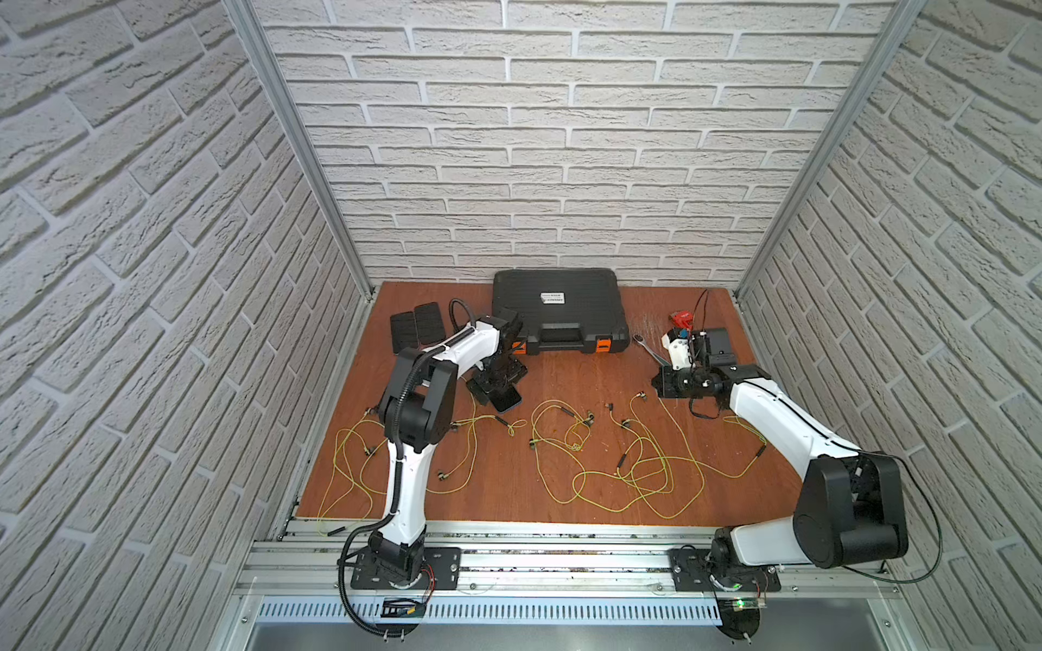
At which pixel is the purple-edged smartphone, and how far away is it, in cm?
(404, 327), 113.2 cm
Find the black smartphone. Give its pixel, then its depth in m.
(429, 329), 1.151 m
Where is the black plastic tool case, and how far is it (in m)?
(553, 305), 1.099 m
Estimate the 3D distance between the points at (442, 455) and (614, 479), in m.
0.39
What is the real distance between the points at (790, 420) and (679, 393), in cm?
27.9
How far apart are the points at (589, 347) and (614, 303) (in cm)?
15.7
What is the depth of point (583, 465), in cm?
88.6
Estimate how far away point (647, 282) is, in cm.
125.6
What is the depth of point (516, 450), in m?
0.91
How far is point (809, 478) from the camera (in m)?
0.45
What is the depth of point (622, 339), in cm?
103.9
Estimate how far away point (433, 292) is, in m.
1.23
